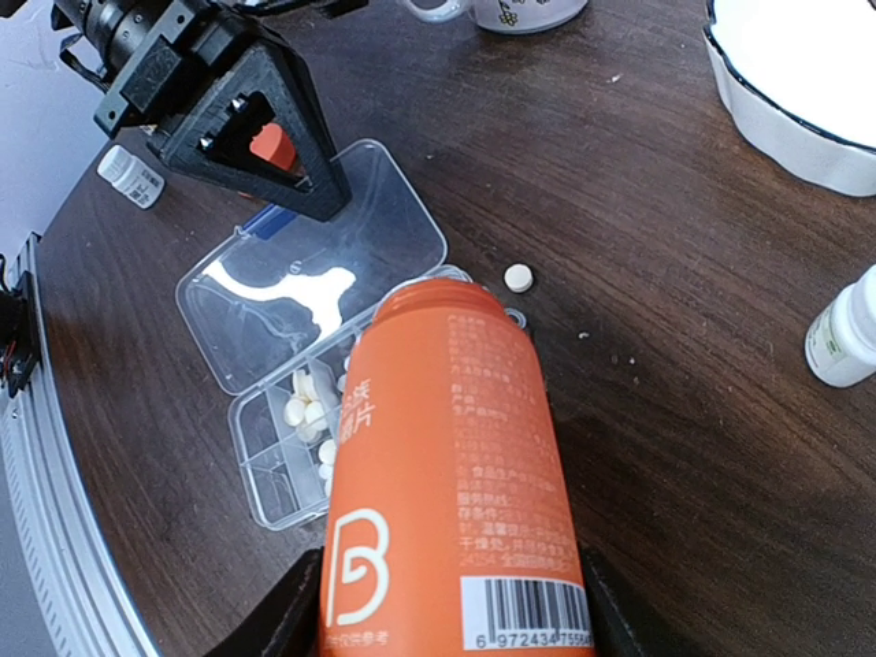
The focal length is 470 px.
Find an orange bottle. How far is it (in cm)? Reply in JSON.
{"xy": [452, 548], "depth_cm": 6.5}
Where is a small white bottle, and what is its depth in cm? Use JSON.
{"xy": [123, 170], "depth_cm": 30.8}
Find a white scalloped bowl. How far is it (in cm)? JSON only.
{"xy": [823, 158], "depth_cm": 13.4}
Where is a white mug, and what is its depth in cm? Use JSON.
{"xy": [512, 23], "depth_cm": 24.7}
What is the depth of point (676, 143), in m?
0.192
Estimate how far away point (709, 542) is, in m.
0.130
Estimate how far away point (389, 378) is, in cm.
9.4
